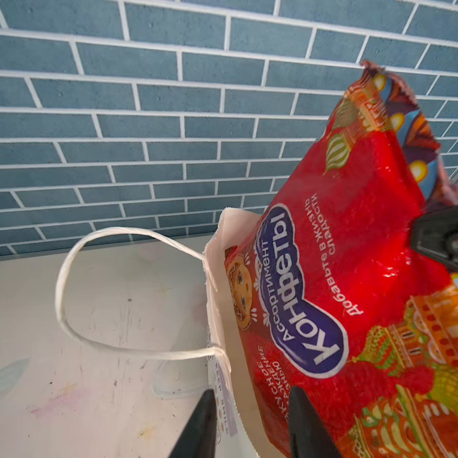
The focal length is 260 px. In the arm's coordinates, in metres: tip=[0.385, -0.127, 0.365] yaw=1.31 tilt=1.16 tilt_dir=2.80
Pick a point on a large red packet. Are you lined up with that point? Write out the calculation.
Large red packet: at (351, 245)
Going straight down, the gripper lands at: (202, 457)
Offset right in the picture ≈ 0.054 m
Offset up in the picture ≈ 0.067 m
Picture right, in the arm's axes = (cos(yaw), sin(yaw)) = (cos(1.31), sin(1.31)) = (0.258, 0.966)
Picture up, in the arm's axes = (-sin(yaw), cos(yaw)) = (-0.966, 0.258)
Move = offset right × picture right + offset up × picture up = 0.054 × (0.258, 0.966) + 0.067 × (-0.966, 0.258) = (-0.051, 0.069) m
Goal = tip + move = (0.385, -0.127) + (-0.051, 0.069) = (0.334, -0.058) m
Length of the move = √((-0.051)² + 0.069²) = 0.086 m
Lined up (within 0.02 m)? 0.086 ≥ 0.02, so no
